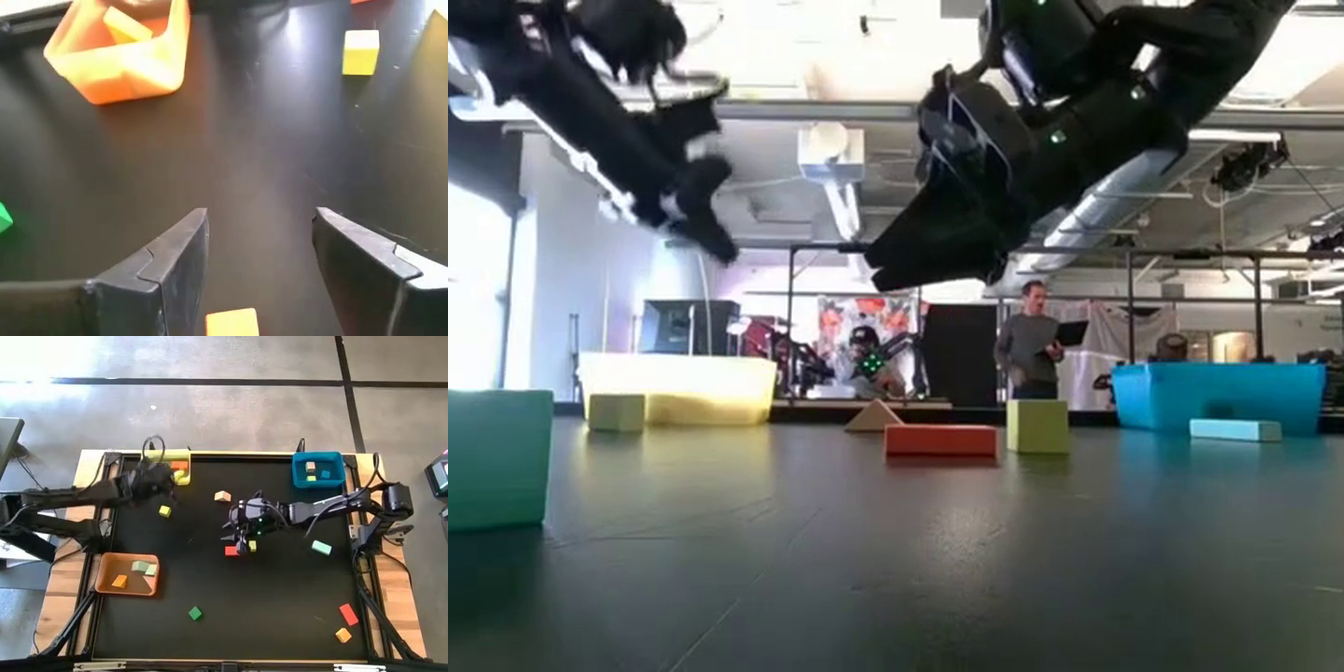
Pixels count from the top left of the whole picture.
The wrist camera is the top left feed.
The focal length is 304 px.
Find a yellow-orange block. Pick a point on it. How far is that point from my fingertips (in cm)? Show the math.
Where the fingertips would meet: at (265, 219), depth ≈ 10.9 cm
Yellow-orange block: at (231, 322), depth ≈ 17.5 cm
Forward = object depth - fingertip depth = 17.5 - 10.9 = 6.6 cm
Right of the fingertips ≈ -1.3 cm
Down from the fingertips ≈ 7.1 cm
Total distance = √(forward² + right² + down²) = √(6.6² + (-1.3)² + 7.1²) = 9.8 cm
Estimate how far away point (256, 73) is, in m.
0.33
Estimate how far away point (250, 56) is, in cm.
35.0
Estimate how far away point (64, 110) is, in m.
0.35
